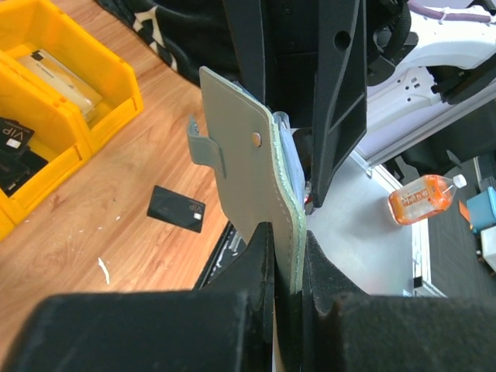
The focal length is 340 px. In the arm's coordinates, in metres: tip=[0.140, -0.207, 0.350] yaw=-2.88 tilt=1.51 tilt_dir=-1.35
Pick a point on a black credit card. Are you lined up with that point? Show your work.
Black credit card: at (177, 209)
Where the gripper would land, going straight down: (100, 343)
Error right in the picture ≈ 0.045 m
Error up in the picture ≈ 0.195 m
Picture right, in the arm's axes = (cos(yaw), sin(yaw)) = (cos(-2.88), sin(-2.88)) = (-0.966, -0.259)
Picture up, in the arm's axes = (-sin(yaw), cos(yaw)) = (0.259, -0.966)
Move = error right · picture right + error up · picture up = 0.045 · (-0.966, -0.259) + 0.195 · (0.259, -0.966) = (0.007, -0.200) m
Goal = tip + move = (0.140, -0.207) + (0.007, -0.200) = (0.147, -0.407) m
Distance to move = √(0.007² + (-0.200)²) = 0.200 m
Lined up (within 0.02 m)? 0.200 ≥ 0.02, so no
